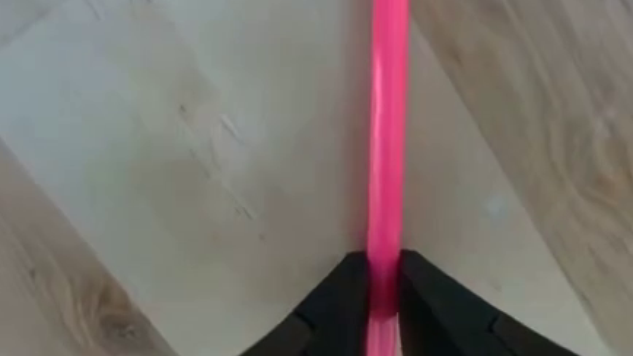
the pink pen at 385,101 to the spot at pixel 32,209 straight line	77 mm
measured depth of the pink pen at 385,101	95 mm
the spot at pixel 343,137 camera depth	99 mm
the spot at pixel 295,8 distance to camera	94 mm
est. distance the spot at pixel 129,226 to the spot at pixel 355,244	49 mm
